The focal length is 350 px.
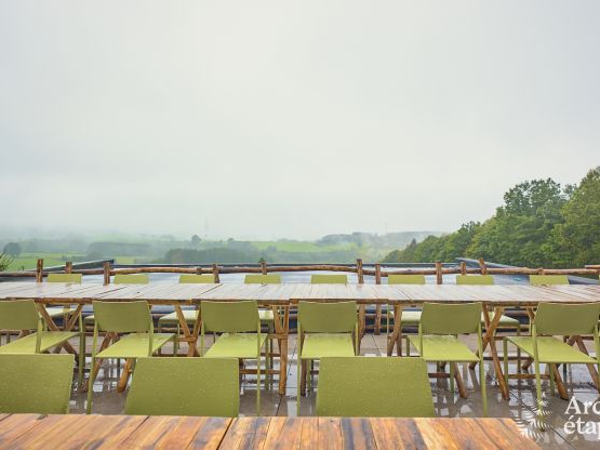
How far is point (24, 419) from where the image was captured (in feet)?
3.73

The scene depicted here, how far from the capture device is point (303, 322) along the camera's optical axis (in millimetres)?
2772

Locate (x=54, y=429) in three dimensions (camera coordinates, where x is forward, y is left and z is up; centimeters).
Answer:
(107, 72, -60)

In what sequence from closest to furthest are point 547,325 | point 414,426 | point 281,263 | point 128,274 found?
point 414,426
point 547,325
point 128,274
point 281,263

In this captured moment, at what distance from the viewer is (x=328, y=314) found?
2739mm

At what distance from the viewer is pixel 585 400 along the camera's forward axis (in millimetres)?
2697

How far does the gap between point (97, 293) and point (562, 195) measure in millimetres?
47263

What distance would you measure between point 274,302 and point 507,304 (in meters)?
1.91

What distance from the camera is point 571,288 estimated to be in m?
3.51

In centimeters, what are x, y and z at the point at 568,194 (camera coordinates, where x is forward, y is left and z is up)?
(3867, -3028, 344)

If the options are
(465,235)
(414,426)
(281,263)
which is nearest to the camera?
(414,426)

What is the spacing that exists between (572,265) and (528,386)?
31.7m

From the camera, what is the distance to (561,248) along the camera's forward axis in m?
29.2

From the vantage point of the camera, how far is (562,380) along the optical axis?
10.2ft

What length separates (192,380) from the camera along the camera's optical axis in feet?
4.80

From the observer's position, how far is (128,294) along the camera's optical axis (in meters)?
3.31

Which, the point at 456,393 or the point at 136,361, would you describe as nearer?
the point at 136,361

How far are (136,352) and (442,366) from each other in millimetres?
2714

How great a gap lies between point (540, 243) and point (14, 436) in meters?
39.3

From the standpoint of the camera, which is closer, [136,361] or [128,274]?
[136,361]

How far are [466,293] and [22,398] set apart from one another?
3188mm

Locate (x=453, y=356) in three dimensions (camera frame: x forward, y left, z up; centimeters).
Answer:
(253, -112, -96)

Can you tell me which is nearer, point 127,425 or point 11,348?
point 127,425
